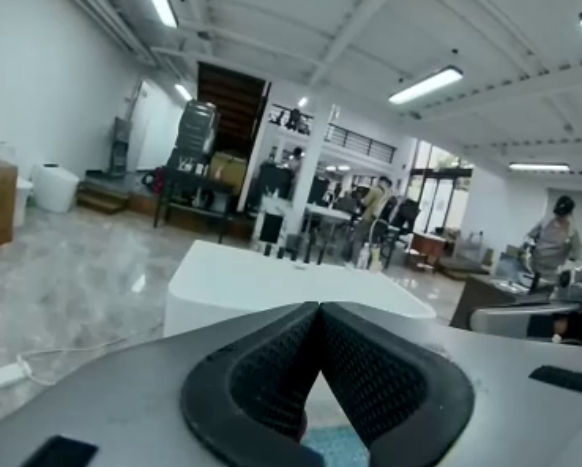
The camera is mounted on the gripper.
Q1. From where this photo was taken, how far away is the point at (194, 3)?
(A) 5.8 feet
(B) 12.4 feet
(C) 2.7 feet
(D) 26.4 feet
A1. A

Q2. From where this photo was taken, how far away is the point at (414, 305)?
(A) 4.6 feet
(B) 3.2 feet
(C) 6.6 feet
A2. A

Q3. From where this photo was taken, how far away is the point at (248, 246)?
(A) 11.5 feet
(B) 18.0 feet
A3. A

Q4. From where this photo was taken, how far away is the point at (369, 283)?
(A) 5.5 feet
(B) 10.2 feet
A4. A

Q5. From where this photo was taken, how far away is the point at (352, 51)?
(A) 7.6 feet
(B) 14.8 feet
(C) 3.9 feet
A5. A

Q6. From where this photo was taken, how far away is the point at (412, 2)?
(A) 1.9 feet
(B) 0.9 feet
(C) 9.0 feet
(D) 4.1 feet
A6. D

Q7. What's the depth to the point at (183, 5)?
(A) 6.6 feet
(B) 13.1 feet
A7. A

